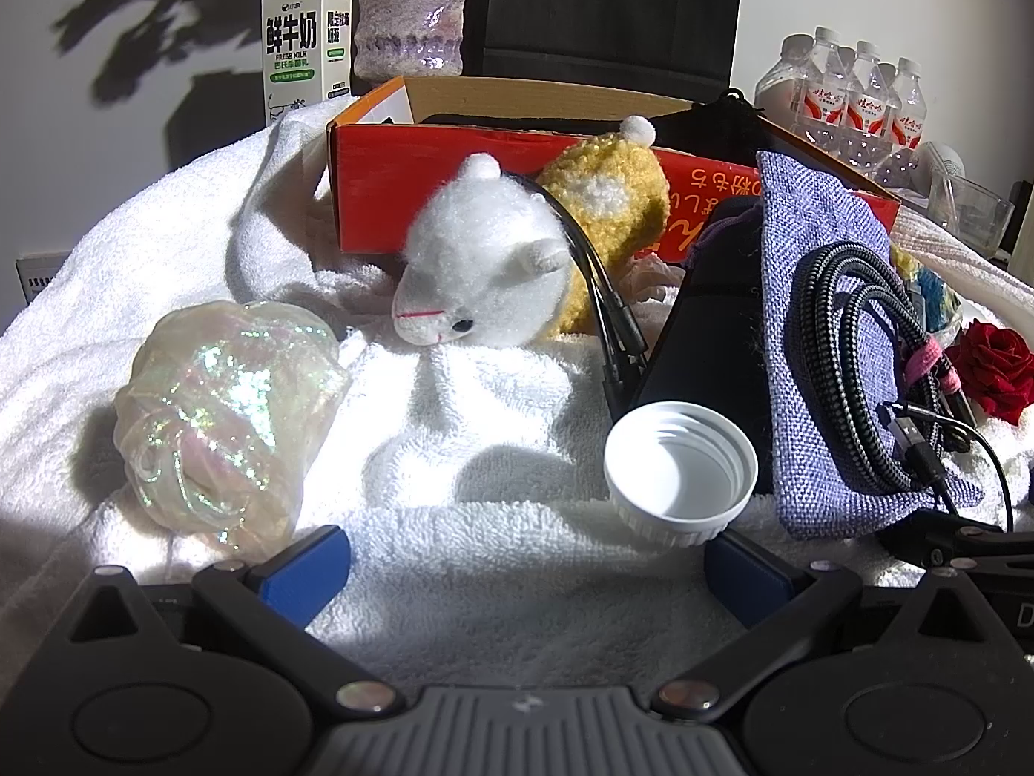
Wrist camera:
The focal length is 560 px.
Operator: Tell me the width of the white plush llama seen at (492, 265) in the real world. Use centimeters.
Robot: 5.2 cm
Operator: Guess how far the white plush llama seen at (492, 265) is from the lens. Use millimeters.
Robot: 155 mm
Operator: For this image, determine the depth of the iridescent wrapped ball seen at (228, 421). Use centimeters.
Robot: 11.0 cm
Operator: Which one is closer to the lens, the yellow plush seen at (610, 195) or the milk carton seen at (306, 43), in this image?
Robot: The yellow plush
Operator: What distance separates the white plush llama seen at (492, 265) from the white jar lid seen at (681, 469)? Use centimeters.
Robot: 7.7 cm
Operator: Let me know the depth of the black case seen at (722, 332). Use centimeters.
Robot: 18.1 cm
